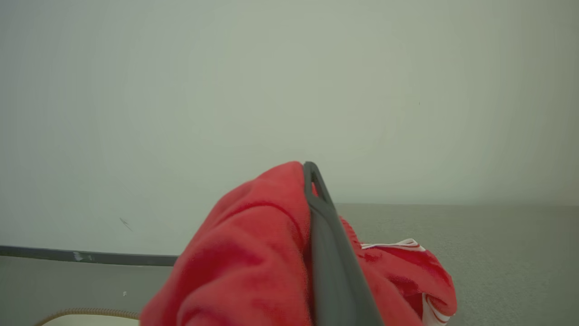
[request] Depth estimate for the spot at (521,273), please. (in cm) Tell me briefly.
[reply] Estimated at 36.4 cm.
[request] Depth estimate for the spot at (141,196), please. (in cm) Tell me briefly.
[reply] Estimated at 63.7 cm.
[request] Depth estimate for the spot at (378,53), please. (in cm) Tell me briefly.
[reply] Estimated at 49.3 cm.
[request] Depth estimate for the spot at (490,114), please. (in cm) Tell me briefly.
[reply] Estimated at 54.1 cm.
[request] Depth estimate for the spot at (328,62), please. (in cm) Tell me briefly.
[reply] Estimated at 50.3 cm.
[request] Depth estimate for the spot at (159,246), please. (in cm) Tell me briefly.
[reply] Estimated at 71.0 cm.
